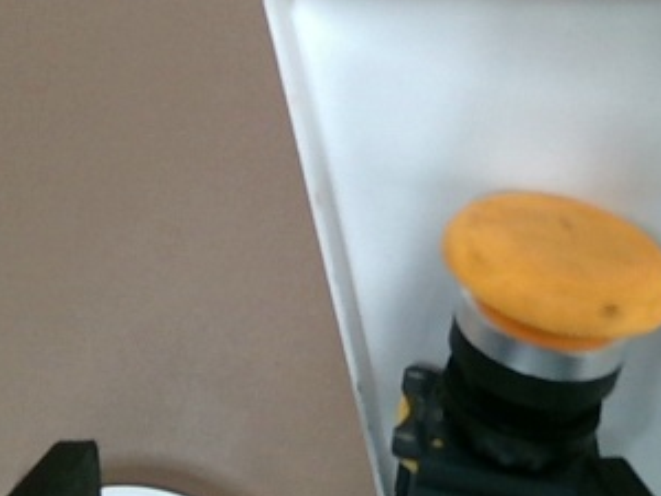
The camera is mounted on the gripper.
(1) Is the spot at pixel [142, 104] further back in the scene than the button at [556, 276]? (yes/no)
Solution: Yes.
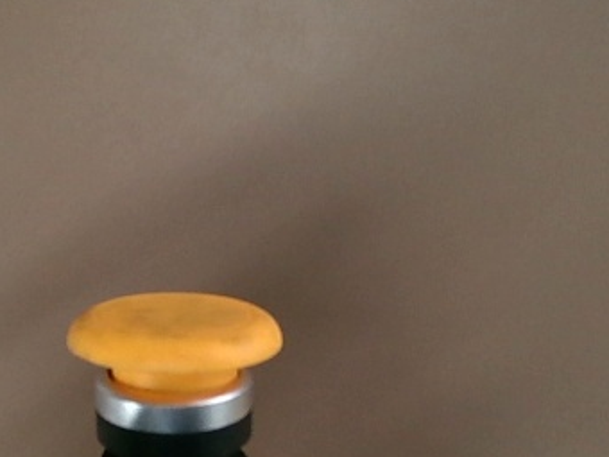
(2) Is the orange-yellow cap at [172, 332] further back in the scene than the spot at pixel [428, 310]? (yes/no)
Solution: No.
